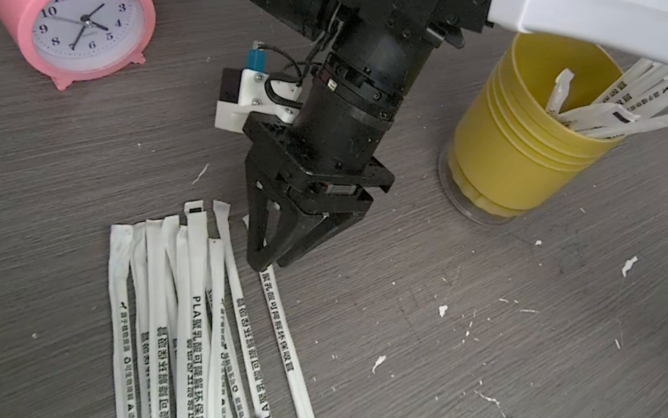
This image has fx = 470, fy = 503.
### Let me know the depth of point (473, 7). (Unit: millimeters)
The camera is 217 mm from point (473, 7).

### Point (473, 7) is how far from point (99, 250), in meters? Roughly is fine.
roughly 0.31 m

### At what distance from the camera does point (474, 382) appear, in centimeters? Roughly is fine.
I'd say 39 cm.

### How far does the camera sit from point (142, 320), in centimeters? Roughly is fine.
Around 35 cm.

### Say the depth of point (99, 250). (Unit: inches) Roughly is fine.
Its depth is about 15 in.

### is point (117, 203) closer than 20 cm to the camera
no

